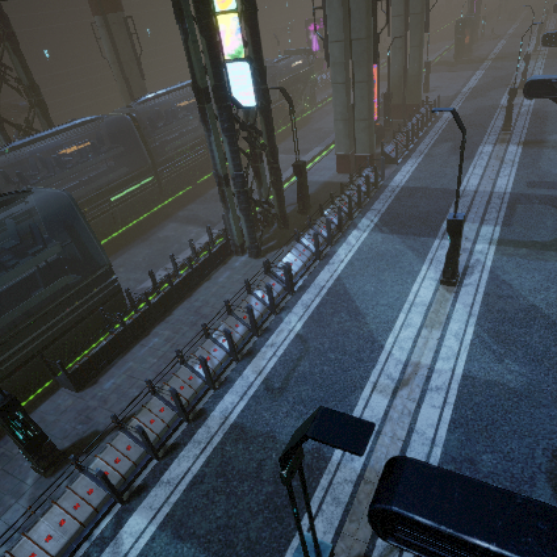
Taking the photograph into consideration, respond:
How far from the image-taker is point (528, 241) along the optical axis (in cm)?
1588

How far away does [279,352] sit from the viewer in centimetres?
1280

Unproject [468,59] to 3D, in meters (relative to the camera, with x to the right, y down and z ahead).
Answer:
(21.44, -24.44, 48.26)

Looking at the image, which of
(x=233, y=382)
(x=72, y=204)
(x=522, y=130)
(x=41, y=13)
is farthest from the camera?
(x=41, y=13)

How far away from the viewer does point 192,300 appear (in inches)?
628

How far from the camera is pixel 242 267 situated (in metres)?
17.4

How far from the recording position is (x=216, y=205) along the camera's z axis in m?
26.3

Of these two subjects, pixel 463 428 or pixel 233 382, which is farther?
pixel 233 382

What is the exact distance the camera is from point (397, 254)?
649 inches

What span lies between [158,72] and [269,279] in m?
39.8

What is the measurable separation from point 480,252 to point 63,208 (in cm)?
1462

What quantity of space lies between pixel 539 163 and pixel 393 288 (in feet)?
43.9

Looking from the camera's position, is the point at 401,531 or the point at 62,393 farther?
the point at 62,393

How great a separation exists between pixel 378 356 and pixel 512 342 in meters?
3.80

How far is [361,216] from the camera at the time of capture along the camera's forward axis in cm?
1971

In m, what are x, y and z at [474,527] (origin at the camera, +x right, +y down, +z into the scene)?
(1.67, 2.13, 3.40)

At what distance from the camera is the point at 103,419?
11.6 metres

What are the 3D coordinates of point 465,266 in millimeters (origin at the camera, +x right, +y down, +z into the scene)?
(6843, -413, 15169)

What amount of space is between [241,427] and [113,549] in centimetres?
372

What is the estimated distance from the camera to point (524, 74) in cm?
3360

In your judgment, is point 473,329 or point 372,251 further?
point 372,251

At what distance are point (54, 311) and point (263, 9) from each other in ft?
202

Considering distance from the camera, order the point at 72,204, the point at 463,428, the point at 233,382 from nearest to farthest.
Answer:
1. the point at 463,428
2. the point at 233,382
3. the point at 72,204
